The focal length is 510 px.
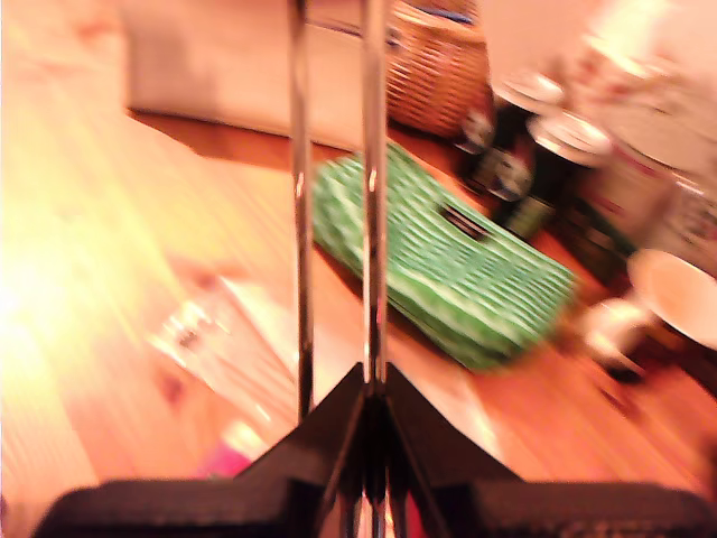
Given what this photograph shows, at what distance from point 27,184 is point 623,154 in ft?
1.557

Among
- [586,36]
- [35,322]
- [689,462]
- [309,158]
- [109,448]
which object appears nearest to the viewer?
[109,448]

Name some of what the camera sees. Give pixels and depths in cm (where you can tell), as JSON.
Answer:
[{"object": "tabletop", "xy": [67, 281], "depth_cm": 33.8}, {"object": "metallic stand", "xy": [373, 191]}]

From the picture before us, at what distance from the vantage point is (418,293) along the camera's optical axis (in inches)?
14.05

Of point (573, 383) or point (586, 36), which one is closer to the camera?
point (573, 383)

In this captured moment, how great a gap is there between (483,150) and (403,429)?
43.0 centimetres

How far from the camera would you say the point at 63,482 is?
0.866 feet

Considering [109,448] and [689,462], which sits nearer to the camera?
[109,448]

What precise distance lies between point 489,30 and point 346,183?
0.223 m

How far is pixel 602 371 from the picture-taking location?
41.7 centimetres

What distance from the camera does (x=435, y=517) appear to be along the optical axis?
7.2 centimetres

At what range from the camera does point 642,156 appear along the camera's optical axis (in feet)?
1.390

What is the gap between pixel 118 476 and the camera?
27.3 cm

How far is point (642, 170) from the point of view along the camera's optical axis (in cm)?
42.9

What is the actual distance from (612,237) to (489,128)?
5.90 inches

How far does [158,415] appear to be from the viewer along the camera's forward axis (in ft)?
0.981

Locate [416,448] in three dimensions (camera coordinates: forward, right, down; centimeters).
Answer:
(8.7, 0.9, 3.0)

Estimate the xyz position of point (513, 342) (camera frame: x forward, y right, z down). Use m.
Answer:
(0.342, 0.099, 0.047)
